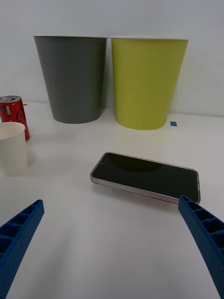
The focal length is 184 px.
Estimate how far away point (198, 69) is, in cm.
57.0
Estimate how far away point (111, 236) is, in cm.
23.7
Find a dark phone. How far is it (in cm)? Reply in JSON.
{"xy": [145, 176], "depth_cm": 28.7}
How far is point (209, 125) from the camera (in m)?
0.57
